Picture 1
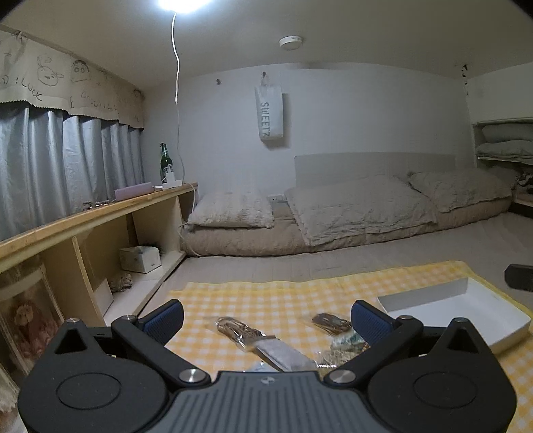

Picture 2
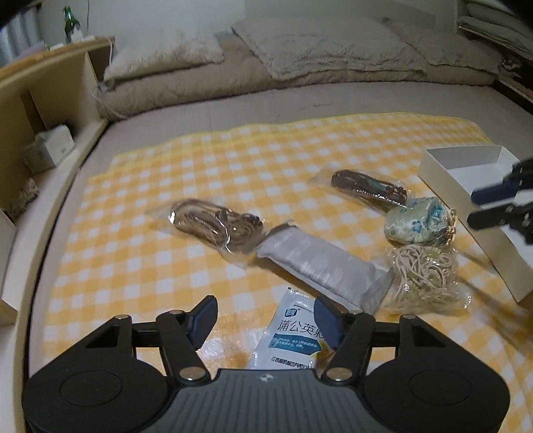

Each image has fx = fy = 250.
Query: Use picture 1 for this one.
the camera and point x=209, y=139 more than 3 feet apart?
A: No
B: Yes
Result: B
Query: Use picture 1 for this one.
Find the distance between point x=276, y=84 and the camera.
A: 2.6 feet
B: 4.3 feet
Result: B
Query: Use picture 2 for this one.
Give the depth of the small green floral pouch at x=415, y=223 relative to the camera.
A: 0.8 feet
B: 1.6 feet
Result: A
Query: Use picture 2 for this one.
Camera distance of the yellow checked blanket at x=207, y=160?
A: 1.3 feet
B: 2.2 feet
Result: A
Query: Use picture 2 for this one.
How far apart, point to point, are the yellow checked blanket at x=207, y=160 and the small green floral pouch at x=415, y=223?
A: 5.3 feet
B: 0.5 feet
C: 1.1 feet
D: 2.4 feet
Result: C
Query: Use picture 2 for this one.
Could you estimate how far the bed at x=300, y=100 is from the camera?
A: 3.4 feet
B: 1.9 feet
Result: B
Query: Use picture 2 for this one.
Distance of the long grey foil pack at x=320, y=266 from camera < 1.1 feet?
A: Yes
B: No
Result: A
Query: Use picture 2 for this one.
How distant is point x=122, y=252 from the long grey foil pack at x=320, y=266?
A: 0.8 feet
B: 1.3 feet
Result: A
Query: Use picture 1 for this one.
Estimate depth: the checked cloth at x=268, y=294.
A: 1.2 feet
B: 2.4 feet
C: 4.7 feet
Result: B
